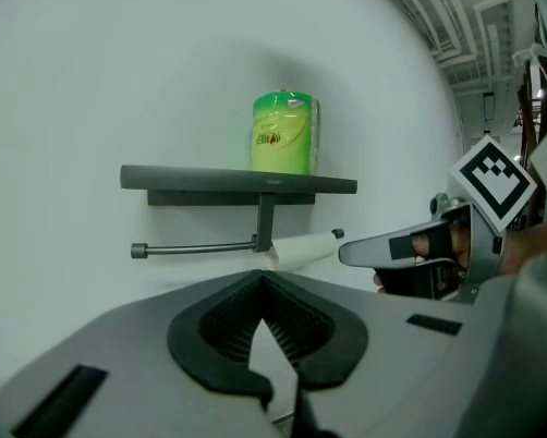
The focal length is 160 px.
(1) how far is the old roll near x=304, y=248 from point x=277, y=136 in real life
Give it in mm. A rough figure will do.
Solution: 142
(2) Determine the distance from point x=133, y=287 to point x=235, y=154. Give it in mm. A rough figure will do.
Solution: 262
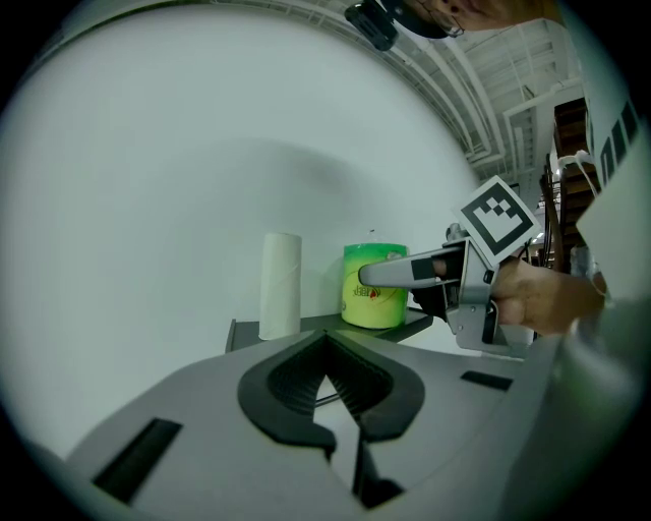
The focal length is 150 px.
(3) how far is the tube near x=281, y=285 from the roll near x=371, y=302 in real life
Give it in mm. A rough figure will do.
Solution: 105
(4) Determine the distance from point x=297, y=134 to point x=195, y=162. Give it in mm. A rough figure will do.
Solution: 172
